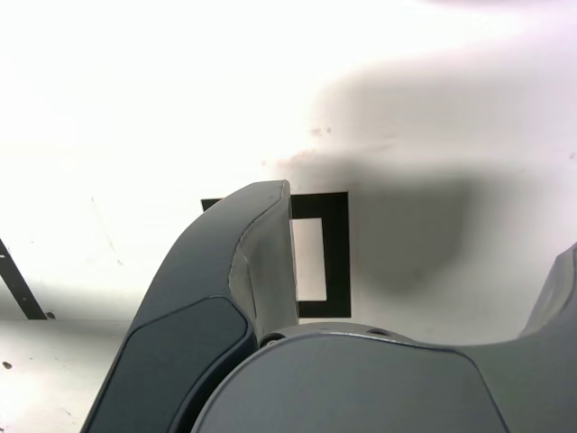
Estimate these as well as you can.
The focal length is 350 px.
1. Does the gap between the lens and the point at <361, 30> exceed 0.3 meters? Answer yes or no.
No
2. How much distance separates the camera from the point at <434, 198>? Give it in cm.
21.7 centimeters
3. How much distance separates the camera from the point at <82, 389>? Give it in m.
0.355 meters
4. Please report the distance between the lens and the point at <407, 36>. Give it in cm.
17.8 centimeters
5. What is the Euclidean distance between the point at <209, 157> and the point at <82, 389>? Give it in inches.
11.7 inches
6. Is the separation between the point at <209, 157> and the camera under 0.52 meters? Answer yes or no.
Yes
